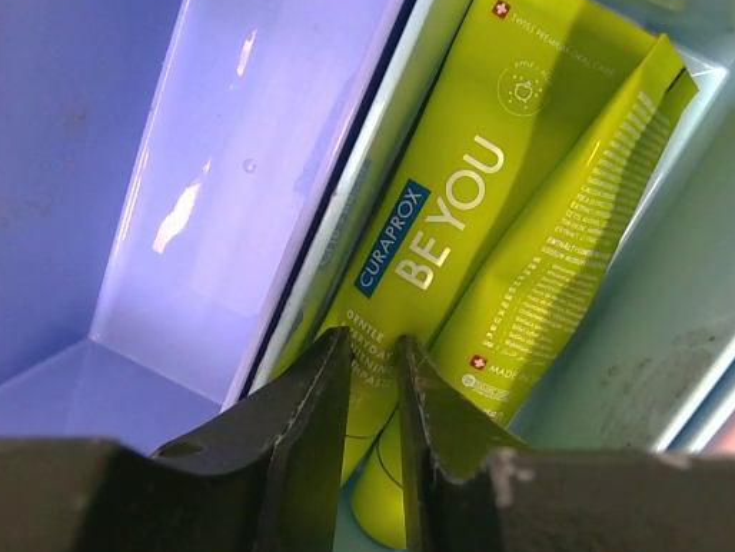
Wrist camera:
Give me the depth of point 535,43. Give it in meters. 0.128 meters
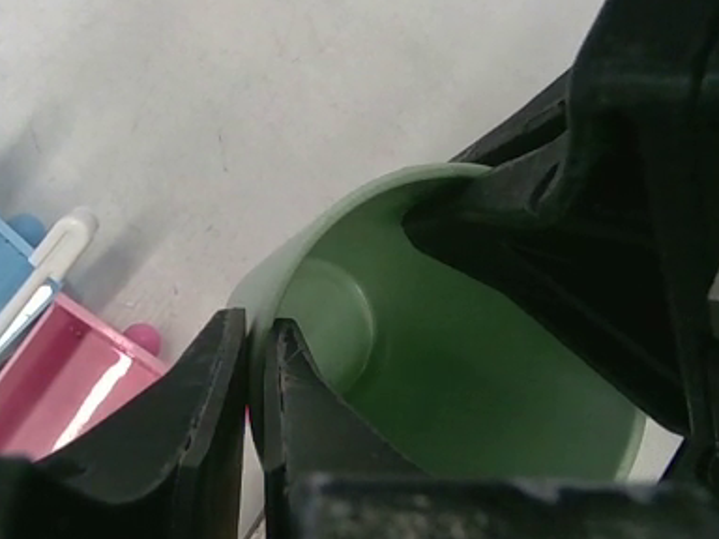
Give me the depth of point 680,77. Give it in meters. 0.068 meters
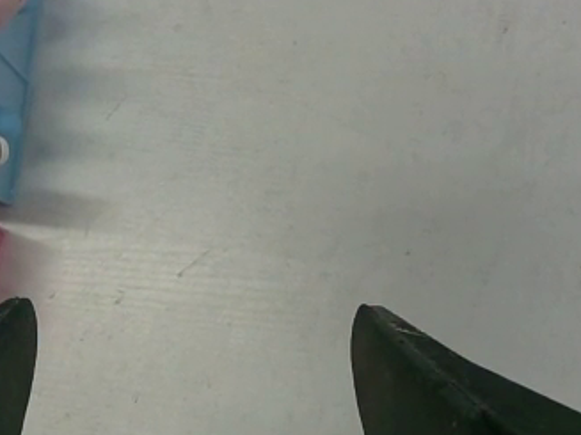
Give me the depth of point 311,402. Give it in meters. 0.356 meters
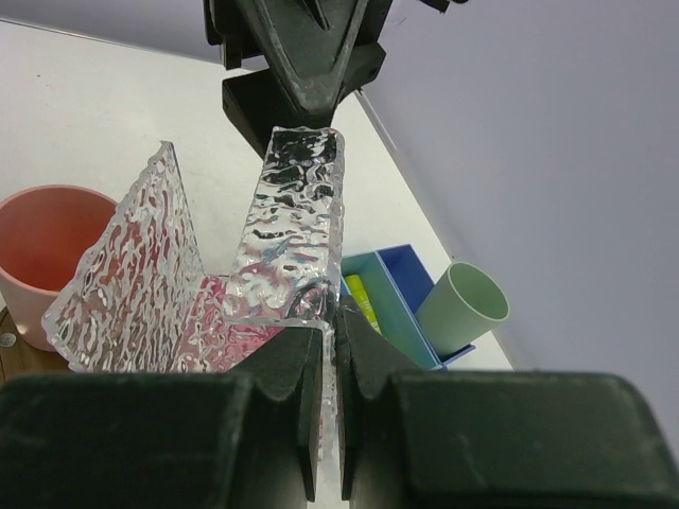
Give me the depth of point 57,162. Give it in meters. 0.464 meters
